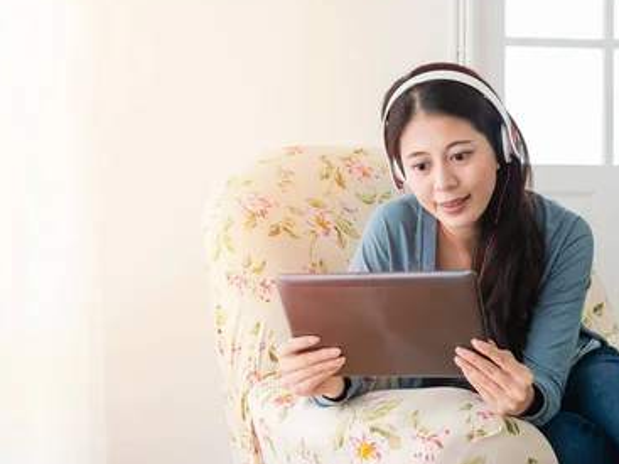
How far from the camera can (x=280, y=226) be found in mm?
1842

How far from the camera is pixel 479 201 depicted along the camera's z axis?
5.16 feet

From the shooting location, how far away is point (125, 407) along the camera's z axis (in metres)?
2.61

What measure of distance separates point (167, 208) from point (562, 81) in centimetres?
109

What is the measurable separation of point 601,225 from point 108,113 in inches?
50.7

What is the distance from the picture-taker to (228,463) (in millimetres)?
2630

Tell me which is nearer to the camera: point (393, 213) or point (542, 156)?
point (393, 213)

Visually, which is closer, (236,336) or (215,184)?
(236,336)

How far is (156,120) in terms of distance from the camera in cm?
259

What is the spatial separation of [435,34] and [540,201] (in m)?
1.09

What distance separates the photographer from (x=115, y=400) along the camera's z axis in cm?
260

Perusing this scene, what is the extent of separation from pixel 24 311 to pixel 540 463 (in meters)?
0.74

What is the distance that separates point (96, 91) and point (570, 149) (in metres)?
1.23

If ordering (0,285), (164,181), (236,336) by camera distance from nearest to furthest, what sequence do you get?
1. (0,285)
2. (236,336)
3. (164,181)

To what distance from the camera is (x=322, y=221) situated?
6.26ft

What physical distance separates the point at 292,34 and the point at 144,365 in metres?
0.88

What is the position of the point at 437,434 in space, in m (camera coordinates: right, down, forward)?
(0.15, 0.24, 1.28)

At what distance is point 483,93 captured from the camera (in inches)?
61.1

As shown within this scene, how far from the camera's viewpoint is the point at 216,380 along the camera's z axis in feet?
8.59

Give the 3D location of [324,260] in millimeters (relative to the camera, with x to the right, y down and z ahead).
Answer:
(27, 50, 1866)

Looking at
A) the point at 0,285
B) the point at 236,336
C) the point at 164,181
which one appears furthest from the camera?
the point at 164,181

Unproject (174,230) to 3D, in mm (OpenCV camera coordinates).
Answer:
(-325, -4, 2599)

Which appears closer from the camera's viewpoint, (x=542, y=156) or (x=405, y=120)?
(x=405, y=120)
